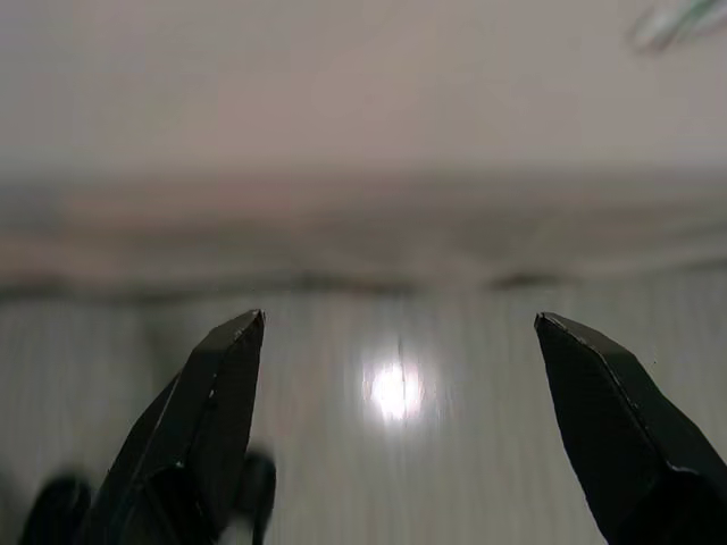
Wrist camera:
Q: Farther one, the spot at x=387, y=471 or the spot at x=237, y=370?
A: spot at x=387, y=471
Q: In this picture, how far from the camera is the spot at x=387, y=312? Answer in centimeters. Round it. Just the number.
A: 70
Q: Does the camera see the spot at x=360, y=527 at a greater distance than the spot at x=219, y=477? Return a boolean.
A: true
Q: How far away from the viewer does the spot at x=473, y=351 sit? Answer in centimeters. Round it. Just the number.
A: 69
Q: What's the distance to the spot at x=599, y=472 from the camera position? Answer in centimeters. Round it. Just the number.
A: 8
